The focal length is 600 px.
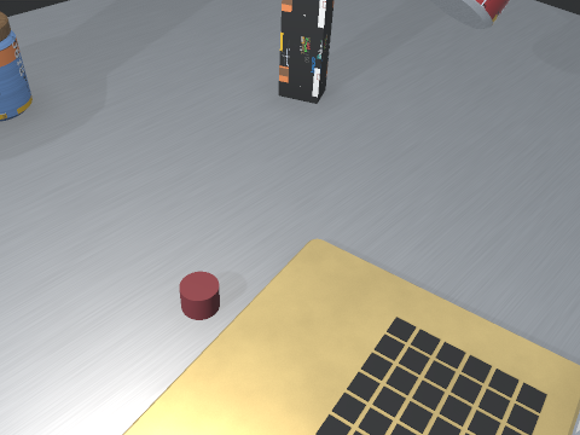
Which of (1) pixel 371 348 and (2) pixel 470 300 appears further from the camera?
(2) pixel 470 300

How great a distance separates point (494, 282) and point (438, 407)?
0.466ft

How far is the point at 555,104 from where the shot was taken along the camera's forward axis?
0.705 meters

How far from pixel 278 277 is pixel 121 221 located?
153mm

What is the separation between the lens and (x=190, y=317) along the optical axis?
441 millimetres

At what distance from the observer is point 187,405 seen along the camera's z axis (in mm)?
376

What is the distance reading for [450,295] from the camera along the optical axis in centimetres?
47.0

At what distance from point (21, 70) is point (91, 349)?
0.336 meters

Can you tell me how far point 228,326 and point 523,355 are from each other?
0.207 meters

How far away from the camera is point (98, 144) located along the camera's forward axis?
60.0 cm

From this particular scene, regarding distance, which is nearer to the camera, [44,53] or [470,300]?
[470,300]

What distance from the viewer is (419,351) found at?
16.30 inches

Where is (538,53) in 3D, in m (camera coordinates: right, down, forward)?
(0.340, -0.224, 0.807)

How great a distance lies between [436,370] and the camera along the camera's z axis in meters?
0.402

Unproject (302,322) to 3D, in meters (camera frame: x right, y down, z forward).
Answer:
(0.009, 0.075, 0.429)

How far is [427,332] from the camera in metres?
0.425
